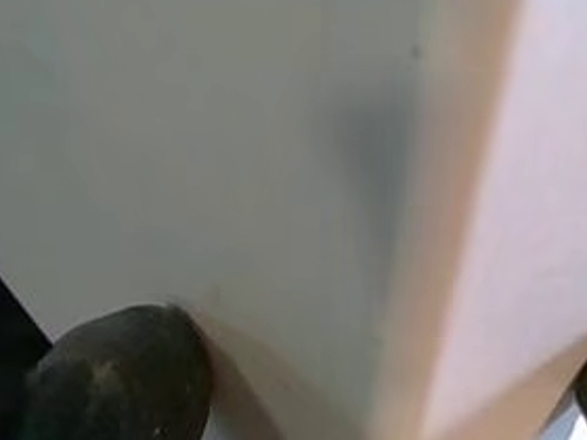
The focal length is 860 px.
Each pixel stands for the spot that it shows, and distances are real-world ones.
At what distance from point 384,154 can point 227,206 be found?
0.077ft

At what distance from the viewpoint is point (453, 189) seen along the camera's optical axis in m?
0.060

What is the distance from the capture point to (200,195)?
0.278 feet

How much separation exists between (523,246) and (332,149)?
17 millimetres

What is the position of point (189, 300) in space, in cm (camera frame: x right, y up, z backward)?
(-1.2, -0.9, -9.8)

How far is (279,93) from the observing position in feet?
0.225

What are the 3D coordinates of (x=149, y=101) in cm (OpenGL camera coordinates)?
(-1.4, 1.1, -8.4)

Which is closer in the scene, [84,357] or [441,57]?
[441,57]

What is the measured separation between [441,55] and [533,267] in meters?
0.023

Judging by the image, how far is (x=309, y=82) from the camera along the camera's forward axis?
0.066m

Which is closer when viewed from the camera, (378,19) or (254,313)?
(378,19)

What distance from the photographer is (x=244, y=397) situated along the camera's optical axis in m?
0.098

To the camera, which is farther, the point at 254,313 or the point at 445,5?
the point at 254,313

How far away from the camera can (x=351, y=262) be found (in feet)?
0.228

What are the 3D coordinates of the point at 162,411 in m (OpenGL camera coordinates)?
(-0.012, -0.019, -0.081)

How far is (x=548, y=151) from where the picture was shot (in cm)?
6.3

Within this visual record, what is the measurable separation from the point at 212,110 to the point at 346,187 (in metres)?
0.016

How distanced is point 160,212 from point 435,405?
37 mm

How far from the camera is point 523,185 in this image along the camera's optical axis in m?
0.064

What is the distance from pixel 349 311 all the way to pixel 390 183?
1.4cm

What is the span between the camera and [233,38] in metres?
0.070
